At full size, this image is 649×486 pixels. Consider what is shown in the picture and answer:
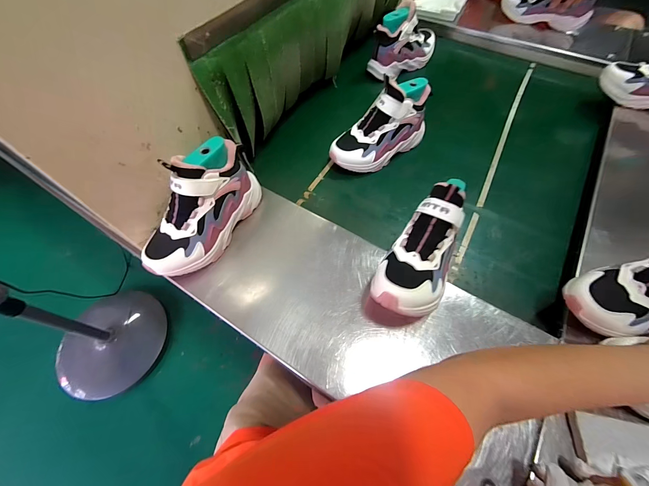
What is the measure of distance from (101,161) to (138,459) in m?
1.18

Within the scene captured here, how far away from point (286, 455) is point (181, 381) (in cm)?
118.5

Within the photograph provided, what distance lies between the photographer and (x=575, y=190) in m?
0.60

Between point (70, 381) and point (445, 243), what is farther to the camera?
point (70, 381)

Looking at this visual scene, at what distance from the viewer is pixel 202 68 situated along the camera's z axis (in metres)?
0.40

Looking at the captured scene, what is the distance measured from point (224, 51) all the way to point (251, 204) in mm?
236

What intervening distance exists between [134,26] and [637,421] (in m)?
0.78

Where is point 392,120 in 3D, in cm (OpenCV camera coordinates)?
(13.3, -24.2, 55.1)

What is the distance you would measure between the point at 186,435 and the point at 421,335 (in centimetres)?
110.1

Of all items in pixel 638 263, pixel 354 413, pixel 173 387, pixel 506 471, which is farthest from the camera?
pixel 173 387

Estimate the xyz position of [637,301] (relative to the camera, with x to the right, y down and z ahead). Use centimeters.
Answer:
(40.1, 7.5, 35.7)

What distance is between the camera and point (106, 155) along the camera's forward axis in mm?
357

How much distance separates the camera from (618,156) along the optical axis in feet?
2.38

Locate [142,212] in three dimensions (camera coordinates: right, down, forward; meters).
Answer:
(-0.285, -0.048, 0.436)

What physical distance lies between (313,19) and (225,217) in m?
0.44

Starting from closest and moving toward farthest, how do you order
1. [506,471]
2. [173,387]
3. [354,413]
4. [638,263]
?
[354,413], [506,471], [638,263], [173,387]

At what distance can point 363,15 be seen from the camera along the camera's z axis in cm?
73.1

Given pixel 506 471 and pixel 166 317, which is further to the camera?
pixel 166 317

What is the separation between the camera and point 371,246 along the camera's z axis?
473mm

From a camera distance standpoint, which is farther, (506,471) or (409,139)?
(409,139)

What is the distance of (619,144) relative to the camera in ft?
2.34

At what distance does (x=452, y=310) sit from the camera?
41.9cm

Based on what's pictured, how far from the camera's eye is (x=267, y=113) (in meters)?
0.56
